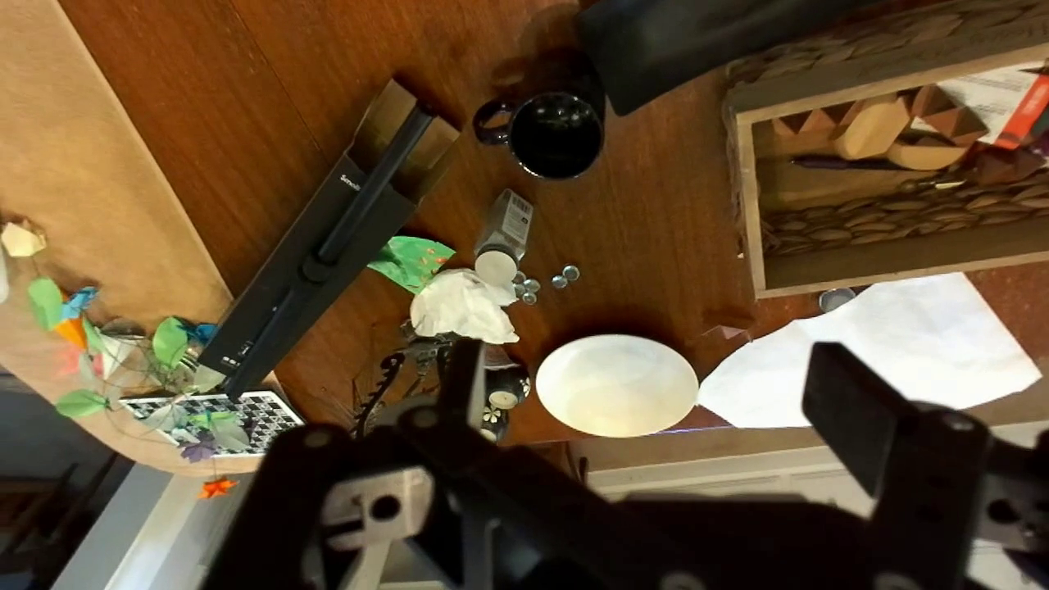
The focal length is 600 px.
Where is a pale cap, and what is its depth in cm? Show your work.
Location: (496, 269)
Endpoints: (474, 260), (515, 275)
Span in the image = sqrt((515 - 474)^2 + (275 - 260)^2) = 44 px
Physical span ≈ 4.3 cm
Depth = focal length * physical span / span in the image = 600 * 4.3 / 44 = 58.6 cm
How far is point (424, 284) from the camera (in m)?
0.75
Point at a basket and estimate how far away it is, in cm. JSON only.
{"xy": [852, 79], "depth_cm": 44.0}
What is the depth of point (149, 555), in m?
1.77
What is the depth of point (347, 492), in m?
0.11
